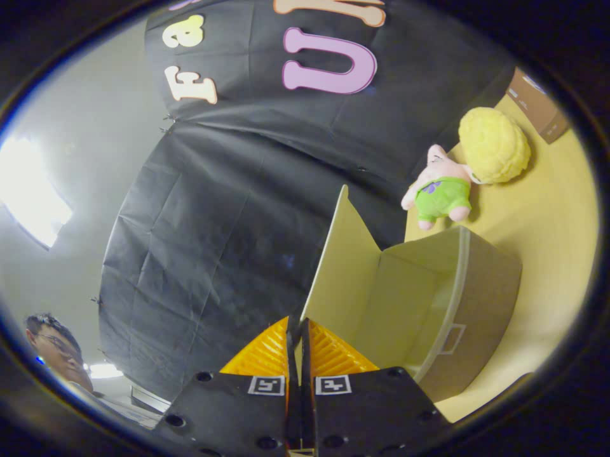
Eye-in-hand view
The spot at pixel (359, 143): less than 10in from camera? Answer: no
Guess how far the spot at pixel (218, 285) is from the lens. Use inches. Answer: 30.7in
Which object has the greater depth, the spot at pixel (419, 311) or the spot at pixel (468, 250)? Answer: the spot at pixel (419, 311)
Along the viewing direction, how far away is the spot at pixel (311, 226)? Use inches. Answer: 32.2in
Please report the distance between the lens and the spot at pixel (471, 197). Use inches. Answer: 13.7in
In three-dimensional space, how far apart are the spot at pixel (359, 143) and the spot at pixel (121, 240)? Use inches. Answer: 51.7in
